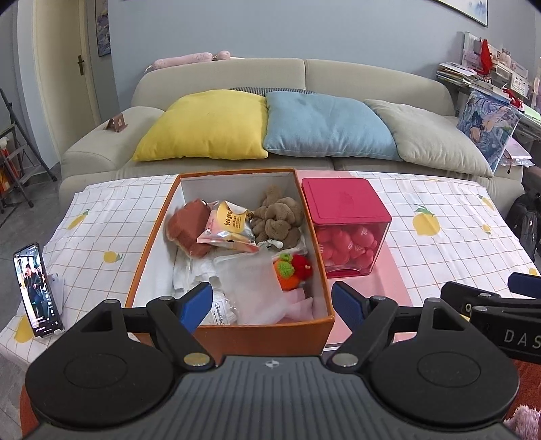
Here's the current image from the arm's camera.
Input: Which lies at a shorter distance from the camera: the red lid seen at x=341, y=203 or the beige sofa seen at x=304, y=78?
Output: The red lid
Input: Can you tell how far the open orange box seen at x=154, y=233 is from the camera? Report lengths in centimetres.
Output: Around 30.9 cm
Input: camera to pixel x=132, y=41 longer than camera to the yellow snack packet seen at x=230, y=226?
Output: Yes
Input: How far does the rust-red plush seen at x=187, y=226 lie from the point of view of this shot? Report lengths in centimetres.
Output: Around 34.9 cm
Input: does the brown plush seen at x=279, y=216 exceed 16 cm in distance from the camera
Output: Yes
